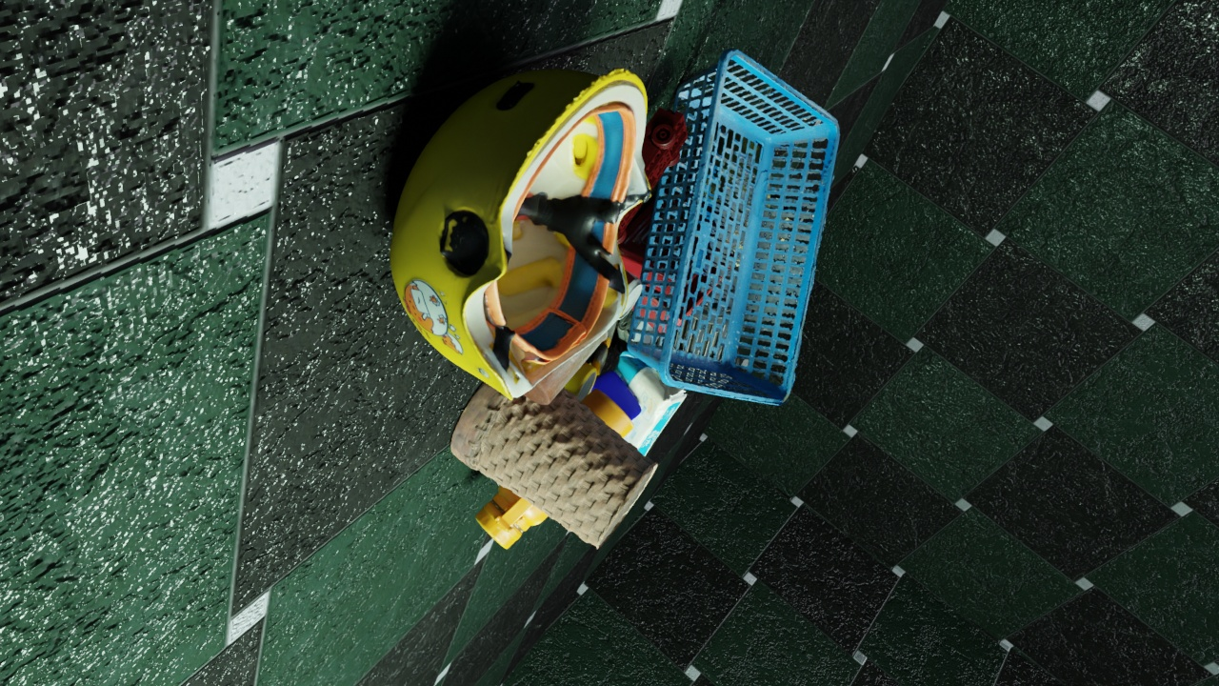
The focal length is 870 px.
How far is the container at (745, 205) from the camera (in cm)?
102.0
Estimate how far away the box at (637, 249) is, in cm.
115.3
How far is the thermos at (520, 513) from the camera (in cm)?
114.3
